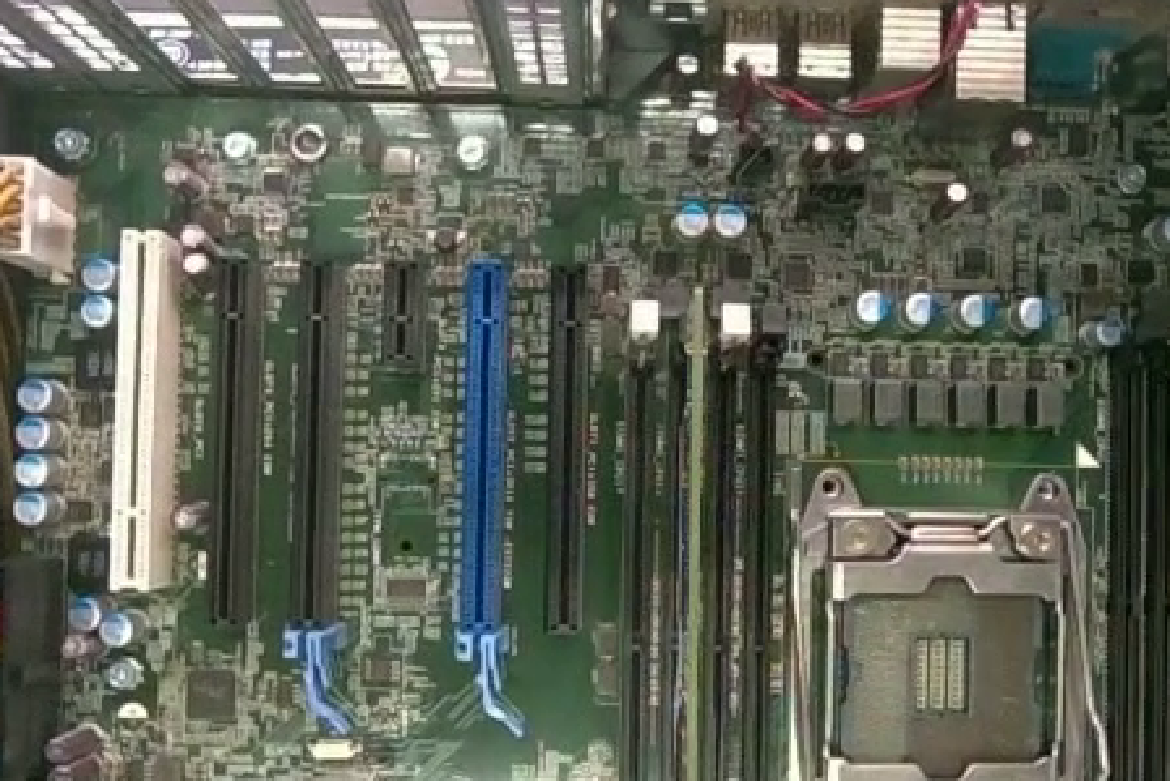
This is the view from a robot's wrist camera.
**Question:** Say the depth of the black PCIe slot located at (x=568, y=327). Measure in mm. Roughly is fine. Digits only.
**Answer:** 259

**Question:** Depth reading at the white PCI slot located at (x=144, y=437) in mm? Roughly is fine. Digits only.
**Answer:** 244

